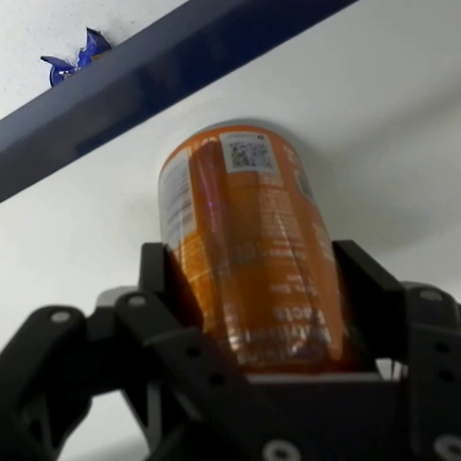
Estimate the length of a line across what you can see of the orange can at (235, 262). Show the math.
Physical span ≈ 4.9 cm
Opposite edges: (177, 280), (327, 235)
Span in pixels = √((327 - 177)² + (280 - 235)²) = 157 px
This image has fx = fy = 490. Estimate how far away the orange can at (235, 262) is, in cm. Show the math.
Distance from the camera = focal length × physical span / span in pixels = 490 × 4.9 / 157 = 15.3 cm
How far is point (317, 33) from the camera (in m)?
0.159
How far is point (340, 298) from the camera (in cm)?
13.4
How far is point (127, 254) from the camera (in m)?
0.214
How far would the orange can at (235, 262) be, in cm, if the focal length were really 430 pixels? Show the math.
Distance from the camera = focal length × physical span / span in pixels = 430 × 4.9 / 157 = 13.4 cm
